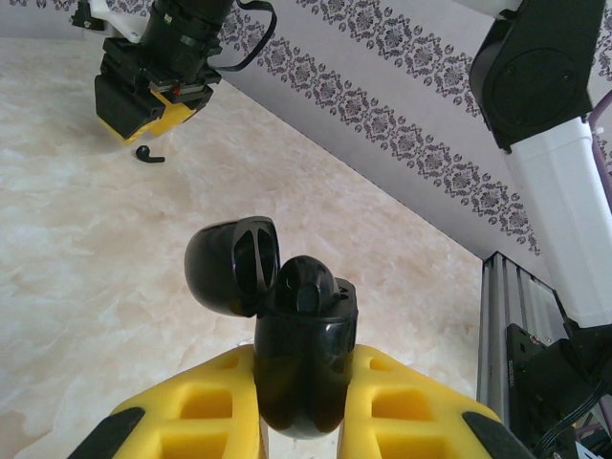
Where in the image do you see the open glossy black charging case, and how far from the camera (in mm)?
[304, 354], 68 mm

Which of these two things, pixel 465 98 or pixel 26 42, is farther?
pixel 465 98

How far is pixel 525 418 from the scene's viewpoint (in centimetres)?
38.0

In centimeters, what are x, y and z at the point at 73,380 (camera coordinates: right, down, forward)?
(-13.9, 9.1, 22.8)

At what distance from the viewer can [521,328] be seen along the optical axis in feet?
1.67

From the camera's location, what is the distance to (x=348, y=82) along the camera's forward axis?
0.69 metres

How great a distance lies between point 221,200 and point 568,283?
35.2 centimetres

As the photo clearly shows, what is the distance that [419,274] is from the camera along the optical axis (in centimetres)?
50.7

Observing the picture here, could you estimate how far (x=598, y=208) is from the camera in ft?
0.96

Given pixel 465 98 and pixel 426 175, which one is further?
pixel 426 175

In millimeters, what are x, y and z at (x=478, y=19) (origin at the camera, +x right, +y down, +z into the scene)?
(275, -327, 571)

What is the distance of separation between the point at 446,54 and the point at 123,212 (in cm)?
55.0

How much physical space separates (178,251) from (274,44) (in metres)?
0.54

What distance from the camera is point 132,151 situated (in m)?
0.42

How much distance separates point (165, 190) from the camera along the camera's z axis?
0.40 metres

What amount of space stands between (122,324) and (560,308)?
0.40m

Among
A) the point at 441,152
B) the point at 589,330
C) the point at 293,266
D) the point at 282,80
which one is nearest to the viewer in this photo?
the point at 293,266

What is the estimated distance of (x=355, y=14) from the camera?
64.3cm
